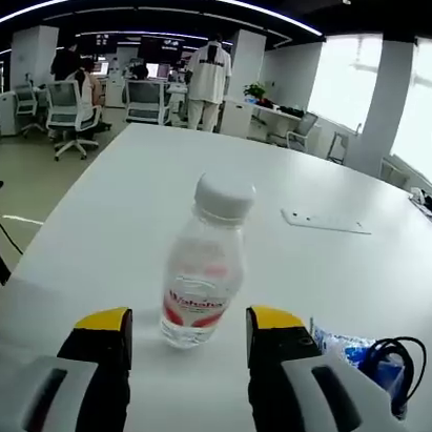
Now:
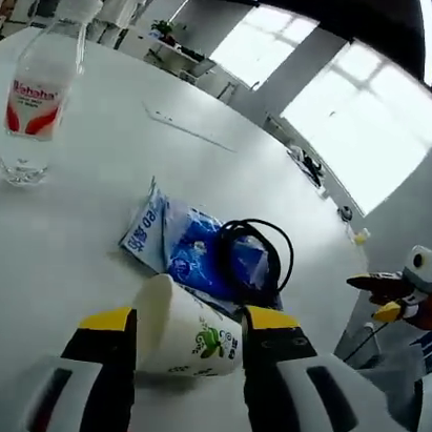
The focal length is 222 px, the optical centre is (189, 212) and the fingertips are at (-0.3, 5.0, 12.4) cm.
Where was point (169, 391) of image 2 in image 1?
out of view
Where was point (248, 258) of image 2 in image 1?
[388, 377]
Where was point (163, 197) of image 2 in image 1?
[317, 334]
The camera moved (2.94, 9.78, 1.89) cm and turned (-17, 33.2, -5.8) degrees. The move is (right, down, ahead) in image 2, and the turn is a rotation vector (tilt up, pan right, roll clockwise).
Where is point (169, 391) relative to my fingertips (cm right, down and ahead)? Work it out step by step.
Match in image 1: out of view, so can't triangulate
Estimated depth ≈ 13.8 cm
Right of the camera ≈ -1.6 cm
Down from the camera ≈ 14.7 cm
From the fingertips = (right, down, depth) − fingertips = (-1.6, 14.7, 13.8) − (-0.3, 5.0, 12.4) = (-1.3, 9.7, 1.4) cm
Would closing now pinch that exact spot? no
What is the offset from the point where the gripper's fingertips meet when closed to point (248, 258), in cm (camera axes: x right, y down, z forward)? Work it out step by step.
Match in image 1: (388, 377)
Lens distortion: too large to triangulate
Estimated depth ≈ 26.2 cm
Right of the camera ≈ 7.2 cm
Down from the camera ≈ 5.6 cm
From the fingertips = (right, down, depth) − fingertips = (7.2, 5.6, 26.2) − (-0.3, 5.0, 12.4) = (7.5, 0.6, 13.8) cm
Would closing now pinch that exact spot? no
